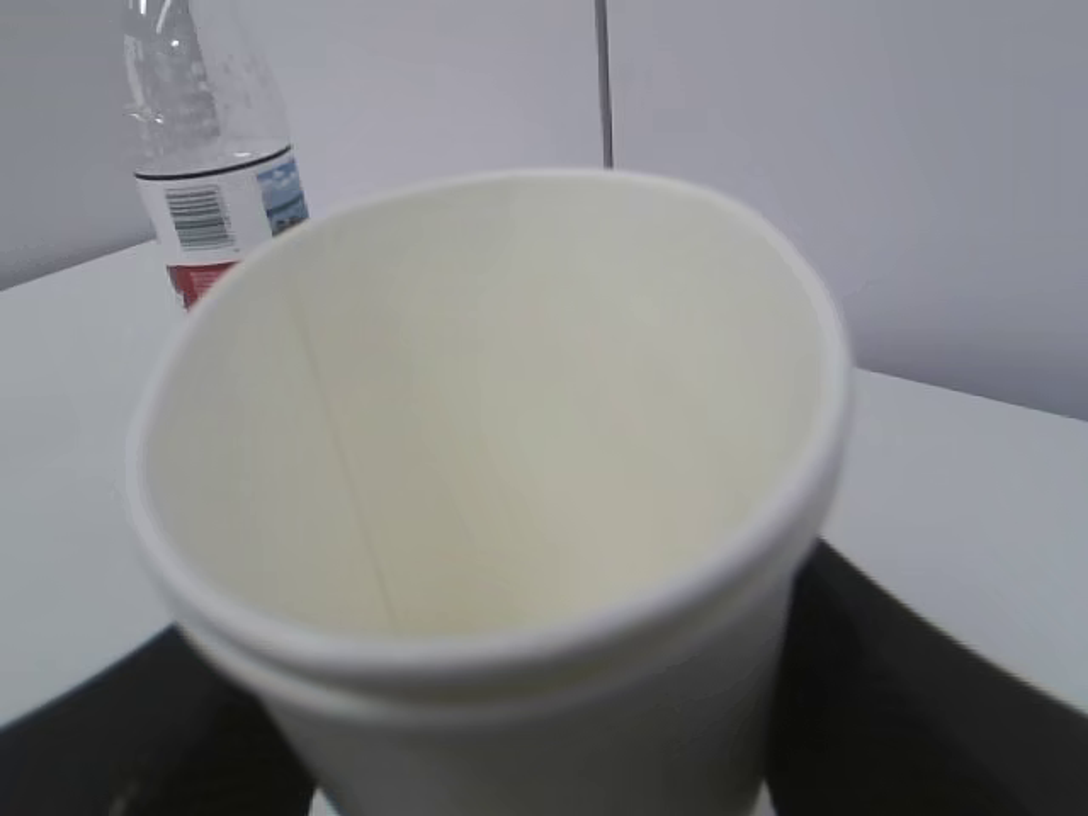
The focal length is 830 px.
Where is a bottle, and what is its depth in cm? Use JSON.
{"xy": [216, 174], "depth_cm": 33.1}
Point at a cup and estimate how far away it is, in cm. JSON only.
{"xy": [485, 454], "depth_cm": 13.3}
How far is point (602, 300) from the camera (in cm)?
11.6
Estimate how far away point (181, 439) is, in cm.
8.1
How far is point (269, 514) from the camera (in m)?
0.10
